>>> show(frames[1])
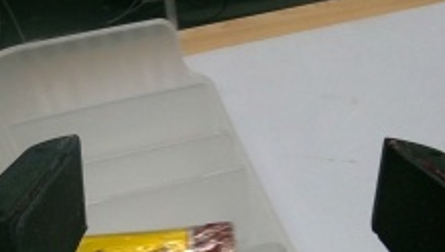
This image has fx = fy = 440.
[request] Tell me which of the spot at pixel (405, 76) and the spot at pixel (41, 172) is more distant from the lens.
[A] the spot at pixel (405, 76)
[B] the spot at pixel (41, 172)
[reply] A
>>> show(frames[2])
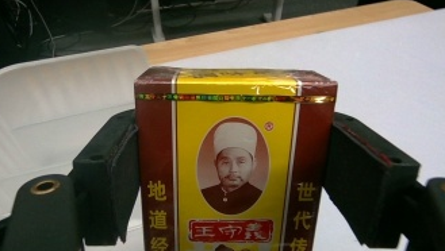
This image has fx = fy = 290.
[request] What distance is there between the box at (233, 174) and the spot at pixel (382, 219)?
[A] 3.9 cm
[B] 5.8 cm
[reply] A
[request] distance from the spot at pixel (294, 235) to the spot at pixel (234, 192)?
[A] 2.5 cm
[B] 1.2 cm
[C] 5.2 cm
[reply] A
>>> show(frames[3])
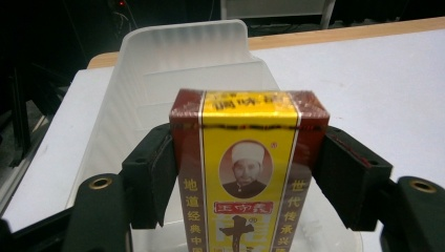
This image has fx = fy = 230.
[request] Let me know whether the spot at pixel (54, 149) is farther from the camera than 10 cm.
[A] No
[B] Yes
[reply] B
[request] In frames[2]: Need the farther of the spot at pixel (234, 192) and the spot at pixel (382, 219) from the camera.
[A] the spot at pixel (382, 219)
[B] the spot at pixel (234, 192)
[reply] B
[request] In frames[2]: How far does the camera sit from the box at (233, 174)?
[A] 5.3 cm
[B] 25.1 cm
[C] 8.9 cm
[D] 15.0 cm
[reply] C
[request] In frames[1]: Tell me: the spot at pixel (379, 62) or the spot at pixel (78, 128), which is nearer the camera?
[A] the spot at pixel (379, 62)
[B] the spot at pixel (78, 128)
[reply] B
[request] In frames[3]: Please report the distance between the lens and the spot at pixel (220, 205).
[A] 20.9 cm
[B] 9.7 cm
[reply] B
